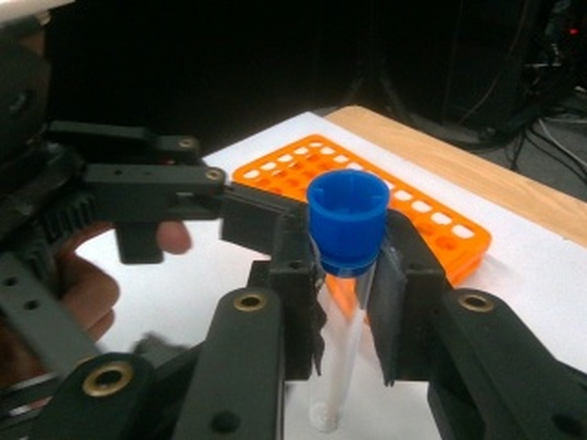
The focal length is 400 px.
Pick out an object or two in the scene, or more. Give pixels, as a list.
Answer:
- blue cap (349,215)

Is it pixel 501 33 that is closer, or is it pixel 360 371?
pixel 360 371

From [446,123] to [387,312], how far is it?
5.330 ft

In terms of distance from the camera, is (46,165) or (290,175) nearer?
(46,165)

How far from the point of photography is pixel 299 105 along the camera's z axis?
4.750ft

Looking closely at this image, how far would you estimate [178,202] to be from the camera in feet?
0.49

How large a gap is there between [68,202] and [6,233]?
2.2cm

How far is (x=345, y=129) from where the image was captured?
0.62m

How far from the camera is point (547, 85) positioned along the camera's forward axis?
1.62m

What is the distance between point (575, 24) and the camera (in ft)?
5.39

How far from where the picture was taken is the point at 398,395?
283 millimetres

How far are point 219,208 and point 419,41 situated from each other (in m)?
1.48

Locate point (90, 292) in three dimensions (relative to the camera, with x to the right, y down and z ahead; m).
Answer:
(-0.087, 0.031, 0.172)

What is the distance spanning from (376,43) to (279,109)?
0.45 meters

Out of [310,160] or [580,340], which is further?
[310,160]

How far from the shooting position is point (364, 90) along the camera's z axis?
158.0cm

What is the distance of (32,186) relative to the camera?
0.12m

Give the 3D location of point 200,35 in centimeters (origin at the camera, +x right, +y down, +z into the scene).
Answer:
(-24.9, -49.8, 107.4)
